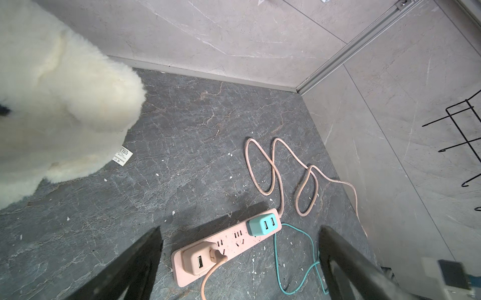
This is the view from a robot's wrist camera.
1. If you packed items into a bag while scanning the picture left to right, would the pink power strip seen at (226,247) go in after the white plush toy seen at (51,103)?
yes
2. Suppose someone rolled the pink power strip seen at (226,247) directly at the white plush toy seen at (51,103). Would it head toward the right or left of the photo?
left
